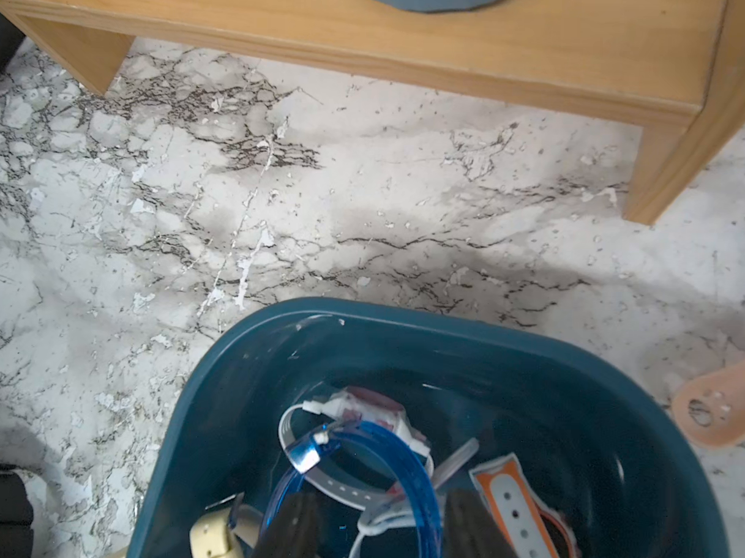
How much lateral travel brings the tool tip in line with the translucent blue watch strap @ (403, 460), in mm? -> 12 mm right
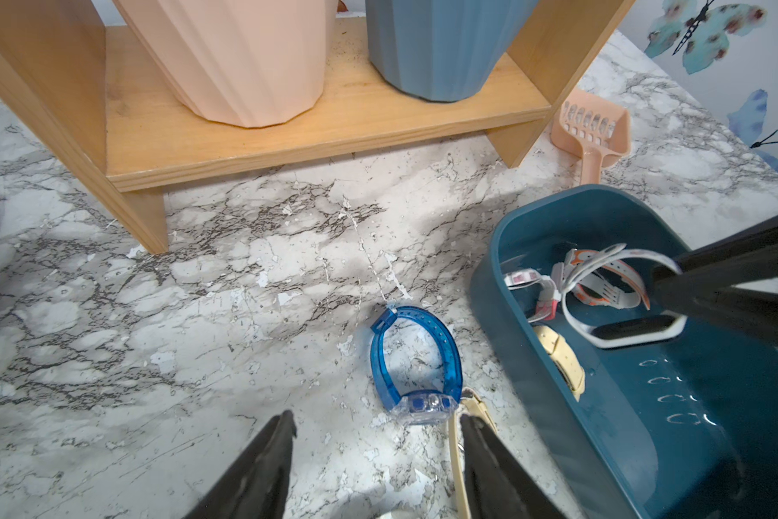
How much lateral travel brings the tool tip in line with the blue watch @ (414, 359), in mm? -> 31 mm right
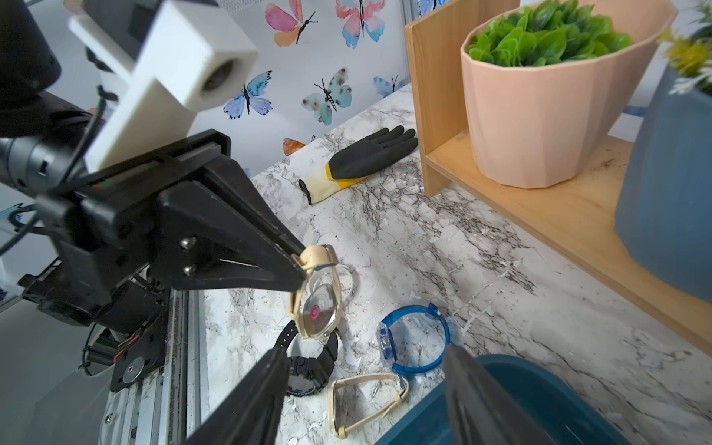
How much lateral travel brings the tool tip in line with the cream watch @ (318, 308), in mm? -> 24 mm left
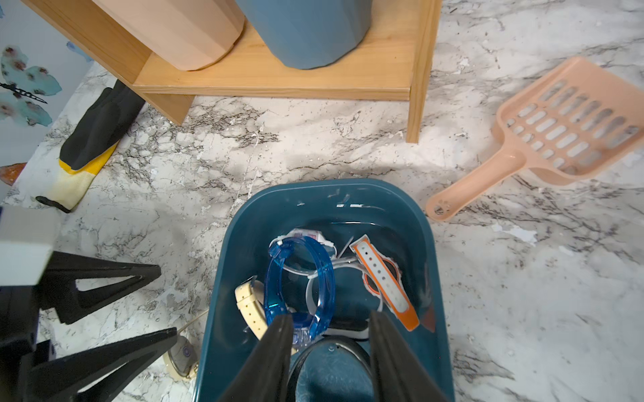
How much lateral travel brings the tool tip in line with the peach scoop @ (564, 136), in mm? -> 223 mm right
